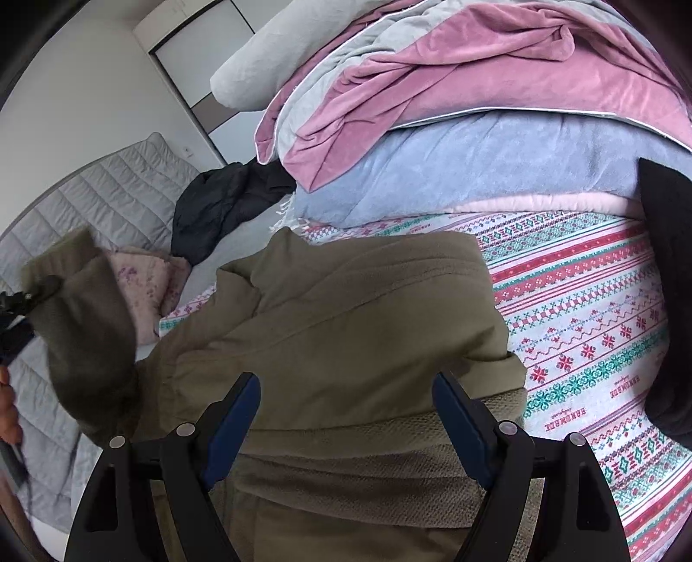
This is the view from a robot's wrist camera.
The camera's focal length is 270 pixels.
Between the black garment located at 225,203 and the pink cushion located at 147,281, the object deeper in the scene is the black garment.
The direct distance between the spot at 493,147 and the pink cushion located at 147,281 works out to 77.1 centimetres.
The depth of the olive-brown jacket located at 355,312 is 25.0 centimetres.
Of the two, the spot at 179,221 and the spot at 255,300, the one nearest the camera is the spot at 255,300.
The spot at 431,349 has a depth from the camera of 19.1 centimetres.
The depth of the spot at 352,335 is 23.5 centimetres.
